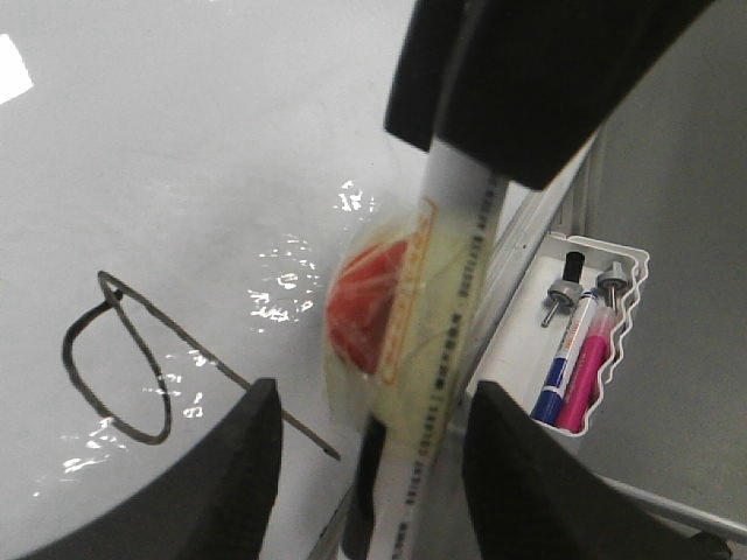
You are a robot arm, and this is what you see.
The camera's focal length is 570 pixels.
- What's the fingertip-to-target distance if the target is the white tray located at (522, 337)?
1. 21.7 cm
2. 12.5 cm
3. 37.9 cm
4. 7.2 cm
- 3.
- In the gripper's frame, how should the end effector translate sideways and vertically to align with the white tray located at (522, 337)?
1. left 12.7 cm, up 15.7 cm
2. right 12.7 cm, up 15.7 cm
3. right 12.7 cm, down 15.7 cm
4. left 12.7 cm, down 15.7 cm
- 3.
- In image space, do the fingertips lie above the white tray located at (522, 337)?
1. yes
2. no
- 2.
